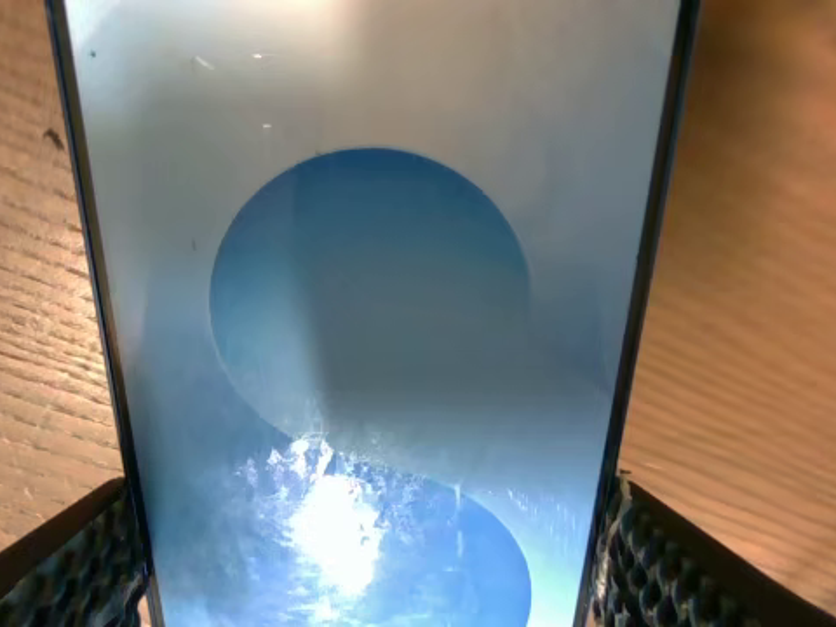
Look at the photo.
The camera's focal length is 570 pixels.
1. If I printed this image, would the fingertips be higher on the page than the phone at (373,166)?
No.
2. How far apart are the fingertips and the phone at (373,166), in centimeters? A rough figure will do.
The fingertips are 6 centimeters from the phone at (373,166).
